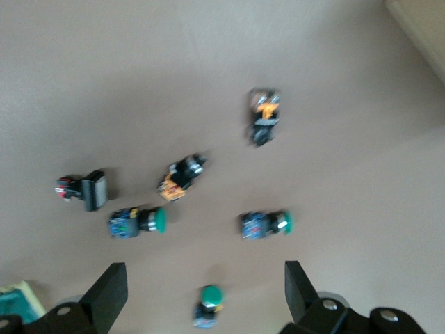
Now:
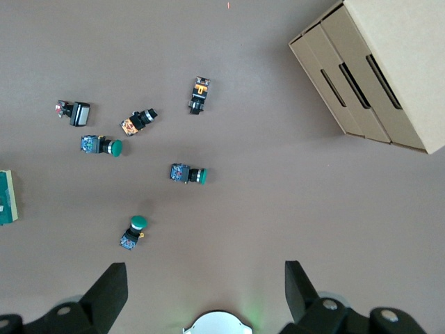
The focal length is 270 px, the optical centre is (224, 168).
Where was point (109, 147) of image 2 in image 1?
[150, 223]
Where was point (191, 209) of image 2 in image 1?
[274, 260]
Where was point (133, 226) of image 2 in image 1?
[208, 305]
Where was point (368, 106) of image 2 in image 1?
out of view
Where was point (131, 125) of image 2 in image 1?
[174, 187]
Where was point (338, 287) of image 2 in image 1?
out of view
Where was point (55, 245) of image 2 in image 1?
out of view
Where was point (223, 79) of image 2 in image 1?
[291, 81]
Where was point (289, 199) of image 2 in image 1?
[398, 214]
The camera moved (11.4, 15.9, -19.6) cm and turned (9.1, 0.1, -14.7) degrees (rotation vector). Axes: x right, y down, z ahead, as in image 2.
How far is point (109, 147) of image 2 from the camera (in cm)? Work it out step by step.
Match in image 1: (150, 223)
Lens distortion: small
Corrected for the turn = (150, 223) rotated by (-9.1, -0.1, 14.7) degrees = (129, 247)
Shift in y = 247 − 147 = 100 px
Pixels from centre = 247 − 168 = 79 px
Depth = (focal length × move down − pixels from centre × move ahead) ÷ shift = (270 × 15.9 − 79 × (-19.6)) ÷ 100 = (4293 − (-1548.4)) ÷ 100 = 5841.4 ÷ 100 = 58.4 cm
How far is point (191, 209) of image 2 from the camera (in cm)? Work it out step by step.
Match in image 1: (274, 260)
Lens distortion: small
Corrected for the turn = (274, 260) rotated by (-9.1, -0.1, 14.7) degrees = (245, 321)
Shift in y = 321 − 209 = 112 px
Pixels from centre = 321 − 168 = 153 px
Depth = (focal length × move down − pixels from centre × move ahead) ÷ shift = (270 × 15.9 − 153 × (-19.6)) ÷ 112 = (4293 − (-2998.8)) ÷ 112 = 7291.8 ÷ 112 = 65.1 cm
